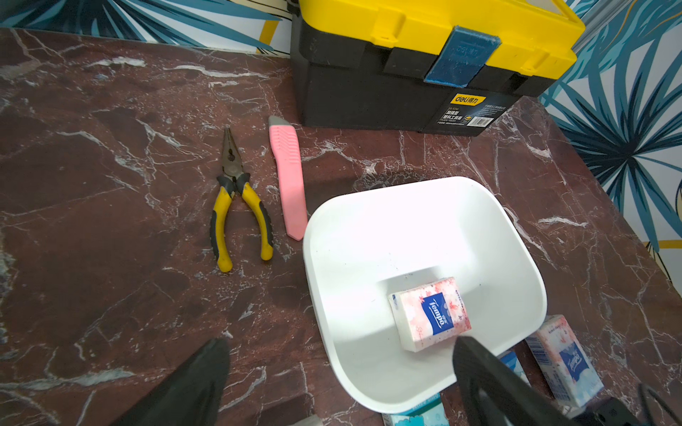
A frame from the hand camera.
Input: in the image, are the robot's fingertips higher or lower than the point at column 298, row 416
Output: Higher
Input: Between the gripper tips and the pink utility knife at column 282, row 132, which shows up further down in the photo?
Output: The gripper tips
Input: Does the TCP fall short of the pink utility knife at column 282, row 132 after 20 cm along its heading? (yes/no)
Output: Yes
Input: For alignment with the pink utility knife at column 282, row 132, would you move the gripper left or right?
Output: Left
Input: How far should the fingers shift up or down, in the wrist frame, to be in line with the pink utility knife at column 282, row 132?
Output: 3.6 cm up
